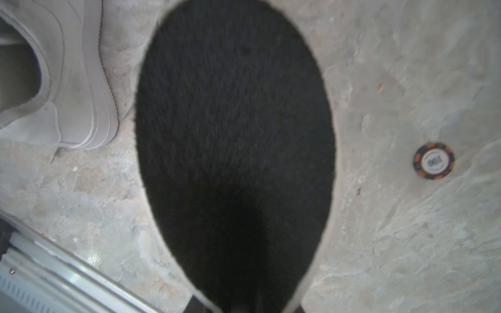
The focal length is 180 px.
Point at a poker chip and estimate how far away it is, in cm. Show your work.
Position in the image: (434, 160)
Endpoints: (433, 142), (433, 179)
Size in pixels = 179 - 142 = 37 px
Actual size ~ 4.2 cm
Depth = focal length * actual size / size in pixels = 180 * 4.2 / 37 = 20.4 cm
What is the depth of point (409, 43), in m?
0.207
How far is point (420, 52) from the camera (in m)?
0.206
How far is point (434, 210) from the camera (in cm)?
21.3
